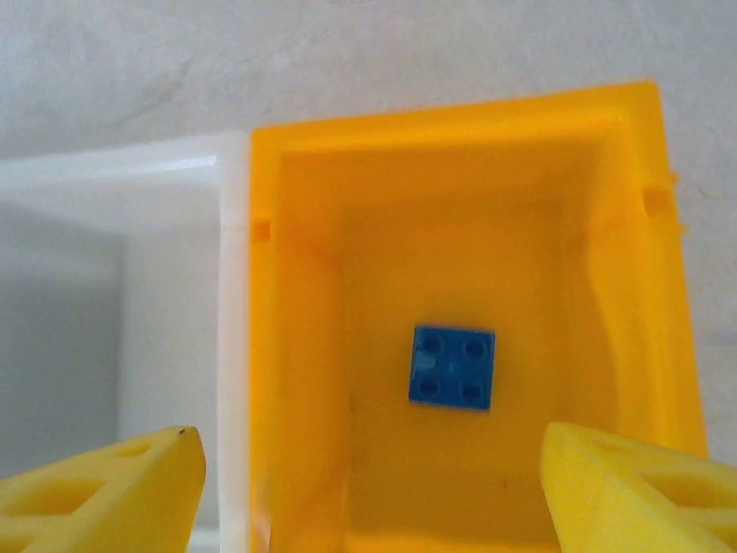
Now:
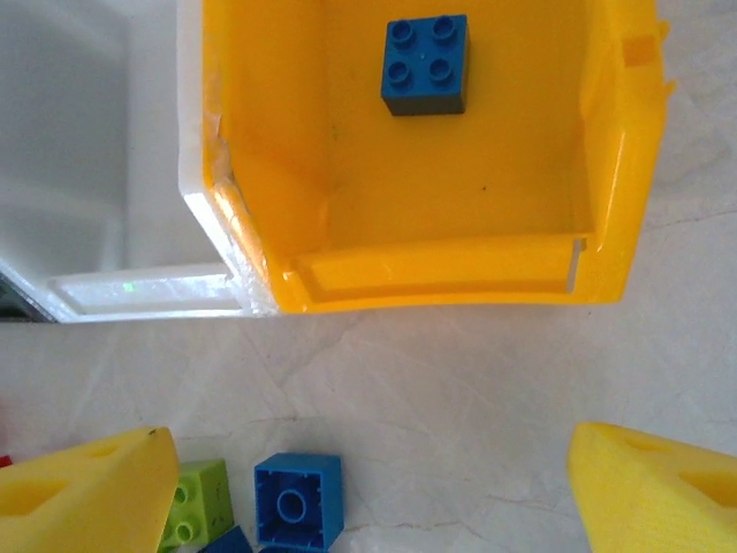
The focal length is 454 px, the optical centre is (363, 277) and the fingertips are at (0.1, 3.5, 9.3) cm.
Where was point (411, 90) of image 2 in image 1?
[441, 400]
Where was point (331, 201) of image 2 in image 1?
[350, 477]
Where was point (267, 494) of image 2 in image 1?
out of view
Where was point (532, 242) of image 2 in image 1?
out of view
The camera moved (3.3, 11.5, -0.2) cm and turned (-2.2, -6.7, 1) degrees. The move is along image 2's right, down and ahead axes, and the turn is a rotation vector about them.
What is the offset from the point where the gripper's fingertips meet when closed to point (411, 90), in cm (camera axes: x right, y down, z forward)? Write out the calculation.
Match in image 1: (441, 400)
Lens distortion: small
Without the rotation = (441, 400) rotated by (2.2, 6.7, -1) degrees = (498, 383)
Shift in y = 383 - 90 = 293 px
Pixels from centre = 383 - 277 = 106 px
Depth = (focal length * move down - pixels from centre * move ahead) / shift = (454 * 11.5 - 106 * (-0.2)) / 293 = (5221 - (-21.2)) / 293 = 5242.2 / 293 = 17.9 cm
Right of the camera = (x - centre x) * depth / focal length = (411 - 363) * 17.9 / 454 = 1.9 cm
Down from the camera = (y - centre y) * depth / focal length = (90 - 277) * 17.9 / 454 = -7.4 cm
Offset = (right, down, depth) - fingertips = (1.9, -7.4, 17.9) - (0.1, 3.5, 9.3) = (1.8, -10.9, 8.6) cm
If I closed now, would that point be between the fingertips? no
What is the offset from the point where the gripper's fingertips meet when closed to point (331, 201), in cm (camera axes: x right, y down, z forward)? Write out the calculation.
Match in image 1: (350, 477)
Lens distortion: small
Without the rotation = (350, 477) rotated by (2.2, 6.7, -1) degrees = (406, 457)
Shift in y = 457 - 201 = 256 px
Pixels from centre = 457 - 277 = 180 px
Depth = (focal length * move down - pixels from centre * move ahead) / shift = (454 * 11.5 - 180 * (-0.2)) / 256 = (5221 - (-36)) / 256 = 5257 / 256 = 20.5 cm
Right of the camera = (x - centre x) * depth / focal length = (331 - 363) * 20.5 / 454 = -1.4 cm
Down from the camera = (y - centre y) * depth / focal length = (201 - 277) * 20.5 / 454 = -3.4 cm
Offset = (right, down, depth) - fingertips = (-1.4, -3.4, 20.5) - (0.1, 3.5, 9.3) = (-1.5, -6.9, 11.2) cm
If I closed now, would that point be between the fingertips? no
